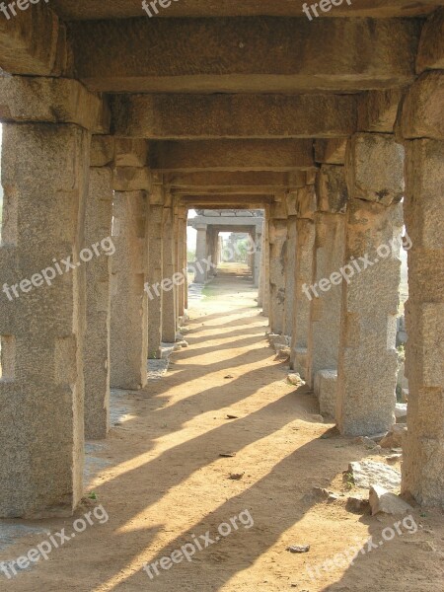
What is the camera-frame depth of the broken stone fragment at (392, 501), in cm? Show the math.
Edge pixels: (370, 507), (411, 507)
Real span parallel to the image plane ≈ 35.3 cm
Apparent span = 411 − 370 = 41 px
Focal length ≈ 650 px
Depth = focal length × real span / apparent span = 650 × 35.3 / 41 = 559.6 cm
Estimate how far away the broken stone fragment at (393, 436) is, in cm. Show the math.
Edge pixels: (404, 424), (384, 448)
Real span parallel to the image plane ≈ 36.5 cm
Apparent span = √((404 − 384)² + (448 − 424)²) = 31 px
Depth = focal length × real span / apparent span = 650 × 36.5 / 31 = 765.3 cm
